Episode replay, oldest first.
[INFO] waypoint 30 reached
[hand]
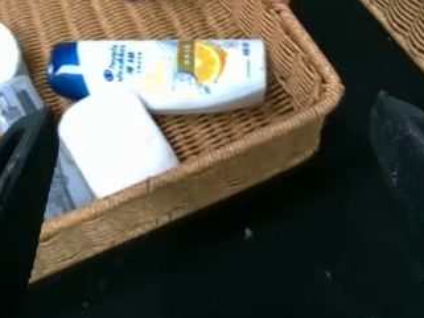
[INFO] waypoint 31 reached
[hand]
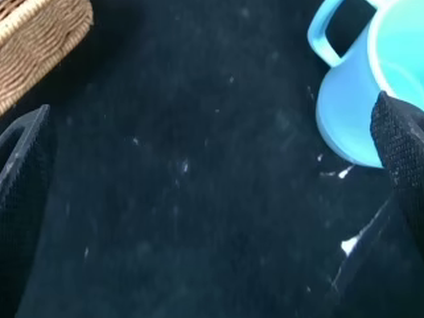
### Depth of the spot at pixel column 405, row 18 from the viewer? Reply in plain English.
Somewhere near 8.8 inches.

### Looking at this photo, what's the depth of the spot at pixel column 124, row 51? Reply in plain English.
11.2 inches from the camera.

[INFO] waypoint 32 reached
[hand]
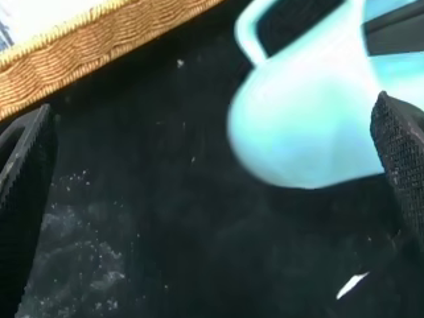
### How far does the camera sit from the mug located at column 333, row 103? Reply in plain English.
It's roughly 7.5 inches from the lens.

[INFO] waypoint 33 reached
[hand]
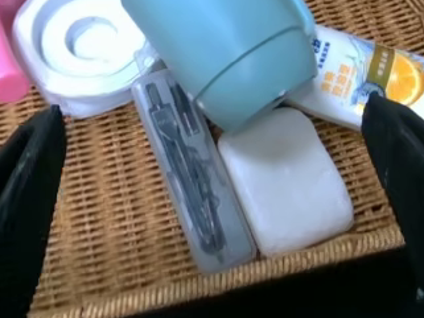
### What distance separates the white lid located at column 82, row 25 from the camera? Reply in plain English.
Around 11.3 inches.

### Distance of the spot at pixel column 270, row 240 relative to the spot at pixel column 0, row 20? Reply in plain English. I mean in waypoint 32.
About 9.7 inches, straight-line.

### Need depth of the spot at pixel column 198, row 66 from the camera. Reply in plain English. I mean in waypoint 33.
8.1 inches.

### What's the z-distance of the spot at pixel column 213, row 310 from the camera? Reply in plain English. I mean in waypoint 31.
Roughly 10.1 inches.

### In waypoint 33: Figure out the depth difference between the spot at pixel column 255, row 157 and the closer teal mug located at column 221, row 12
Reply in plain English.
The spot at pixel column 255, row 157 is farther by 2.3 inches.

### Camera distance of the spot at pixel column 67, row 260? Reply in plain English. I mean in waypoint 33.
The spot at pixel column 67, row 260 sits about 10.4 inches away.

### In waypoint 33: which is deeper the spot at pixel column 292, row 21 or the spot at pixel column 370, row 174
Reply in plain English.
The spot at pixel column 370, row 174 is the more distant one.

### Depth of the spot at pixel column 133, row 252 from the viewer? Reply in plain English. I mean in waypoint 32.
Roughly 11.3 inches.

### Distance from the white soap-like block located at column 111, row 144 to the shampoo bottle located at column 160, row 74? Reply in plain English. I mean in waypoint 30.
My estimate is 2.6 inches.

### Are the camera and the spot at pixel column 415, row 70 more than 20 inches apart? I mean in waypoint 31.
No.

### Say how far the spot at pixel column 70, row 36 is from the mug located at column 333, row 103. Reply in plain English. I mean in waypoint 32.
Best guess: 6.9 inches.

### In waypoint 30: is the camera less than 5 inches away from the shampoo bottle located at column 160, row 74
No.

